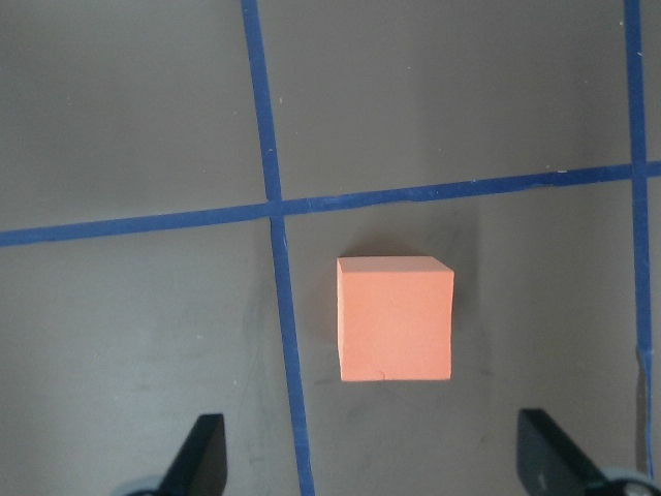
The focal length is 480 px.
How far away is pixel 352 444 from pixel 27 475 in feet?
0.750

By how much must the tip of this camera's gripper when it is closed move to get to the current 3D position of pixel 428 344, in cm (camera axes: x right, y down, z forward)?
(4.0, -0.7, 9.8)

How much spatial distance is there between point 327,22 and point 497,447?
30.1 centimetres

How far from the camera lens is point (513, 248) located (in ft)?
1.021

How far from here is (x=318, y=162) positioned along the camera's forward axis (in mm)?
304

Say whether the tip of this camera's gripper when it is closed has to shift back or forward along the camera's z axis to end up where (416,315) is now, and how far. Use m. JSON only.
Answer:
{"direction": "forward", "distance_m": 0.096}

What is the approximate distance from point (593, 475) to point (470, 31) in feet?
0.859

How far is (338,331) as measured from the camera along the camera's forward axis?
310 mm

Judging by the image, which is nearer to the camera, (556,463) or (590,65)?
(556,463)

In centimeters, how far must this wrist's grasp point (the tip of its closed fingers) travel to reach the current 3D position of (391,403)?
17.5

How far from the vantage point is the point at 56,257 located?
1.026ft

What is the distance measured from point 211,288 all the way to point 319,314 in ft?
0.241

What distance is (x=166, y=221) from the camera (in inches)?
12.19

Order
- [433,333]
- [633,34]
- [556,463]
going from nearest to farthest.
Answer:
[556,463], [433,333], [633,34]

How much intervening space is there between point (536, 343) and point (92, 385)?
0.300m

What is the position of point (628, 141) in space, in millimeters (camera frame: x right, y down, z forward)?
(188, -69, 302)

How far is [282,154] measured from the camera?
0.997 ft

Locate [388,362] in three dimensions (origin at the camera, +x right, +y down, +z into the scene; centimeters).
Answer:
(3.1, 6.1, 26.0)

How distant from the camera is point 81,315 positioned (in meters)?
0.318

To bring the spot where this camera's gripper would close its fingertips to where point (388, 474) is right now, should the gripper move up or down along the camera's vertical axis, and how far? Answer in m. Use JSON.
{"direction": "down", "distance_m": 0.099}

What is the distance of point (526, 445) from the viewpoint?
139mm

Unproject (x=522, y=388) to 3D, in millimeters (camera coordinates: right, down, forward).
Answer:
(129, 93, 324)

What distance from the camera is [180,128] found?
0.302m

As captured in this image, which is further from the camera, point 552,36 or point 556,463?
point 552,36

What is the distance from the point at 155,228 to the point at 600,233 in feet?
0.945

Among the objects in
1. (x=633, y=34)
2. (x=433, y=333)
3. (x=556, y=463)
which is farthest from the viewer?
(x=633, y=34)
